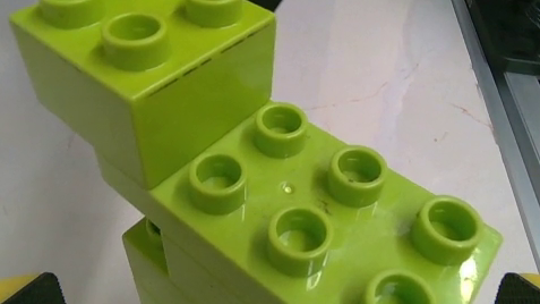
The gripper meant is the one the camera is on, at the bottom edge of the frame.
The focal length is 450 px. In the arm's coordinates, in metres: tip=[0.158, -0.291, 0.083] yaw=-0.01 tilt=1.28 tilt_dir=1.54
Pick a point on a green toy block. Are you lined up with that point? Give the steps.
Green toy block: pixel (294, 224)
Going straight down, the gripper lands at: (279, 296)
Gap right in the image ≈ 0.000 m
Gap up in the image ≈ -0.005 m, after correcting for the viewing angle (in raw pixels, the point is above the landing spot)
Image right, in the arm's axes = (cos(yaw), sin(yaw)) = (cos(-0.01), sin(-0.01)) = (1.000, -0.010)
Image up, in the arm's axes = (-sin(yaw), cos(yaw)) = (0.010, 1.000)
Move = gap right × image right + gap up × image up = 0.000 × (1.000, -0.010) + (-0.005) × (0.010, 1.000) = (0.000, -0.005) m
New position = tip + move = (0.158, -0.291) + (0.000, -0.005) = (0.158, -0.296) m
Length of the move = √(0.000² + (-0.005)²) = 0.005 m
Lined up (within 0.02 m)? 0.005 < 0.02, so yes
